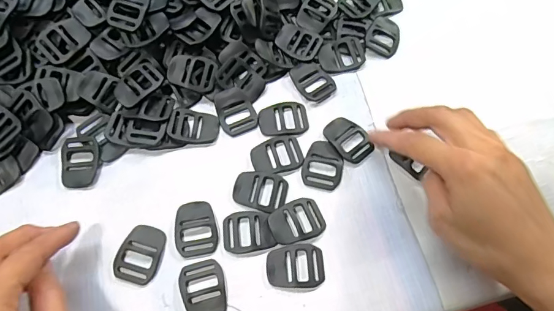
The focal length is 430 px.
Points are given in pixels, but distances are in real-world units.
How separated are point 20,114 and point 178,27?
0.138 meters

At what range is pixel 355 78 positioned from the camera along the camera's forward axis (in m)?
0.357

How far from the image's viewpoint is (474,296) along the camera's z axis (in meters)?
0.281

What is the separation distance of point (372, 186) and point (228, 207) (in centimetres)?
10.8

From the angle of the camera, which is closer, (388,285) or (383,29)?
(388,285)

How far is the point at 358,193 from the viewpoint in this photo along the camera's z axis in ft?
1.035

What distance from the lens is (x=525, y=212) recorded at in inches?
9.49

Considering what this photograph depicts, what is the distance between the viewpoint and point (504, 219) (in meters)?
0.239

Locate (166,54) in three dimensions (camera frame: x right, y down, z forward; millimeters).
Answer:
(-91, -84, 353)

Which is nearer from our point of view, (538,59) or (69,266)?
(69,266)

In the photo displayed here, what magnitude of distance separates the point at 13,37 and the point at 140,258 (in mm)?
201

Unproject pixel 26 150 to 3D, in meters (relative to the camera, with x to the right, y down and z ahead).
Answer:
(-0.190, -0.003, 0.323)

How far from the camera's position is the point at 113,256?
291mm

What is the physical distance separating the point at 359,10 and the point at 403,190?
17.2 cm

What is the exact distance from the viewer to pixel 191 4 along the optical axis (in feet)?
1.157

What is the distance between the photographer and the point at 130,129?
329 millimetres

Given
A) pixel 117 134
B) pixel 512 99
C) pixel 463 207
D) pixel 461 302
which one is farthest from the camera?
pixel 512 99

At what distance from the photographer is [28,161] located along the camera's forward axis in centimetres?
32.3

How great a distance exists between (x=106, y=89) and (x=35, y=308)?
0.169m

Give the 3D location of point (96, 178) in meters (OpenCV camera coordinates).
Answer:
(-0.135, 0.017, 0.318)

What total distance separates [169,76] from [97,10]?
0.080 meters

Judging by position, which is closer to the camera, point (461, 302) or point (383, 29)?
point (461, 302)

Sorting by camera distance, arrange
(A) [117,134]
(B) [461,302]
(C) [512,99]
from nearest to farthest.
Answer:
(B) [461,302]
(A) [117,134]
(C) [512,99]
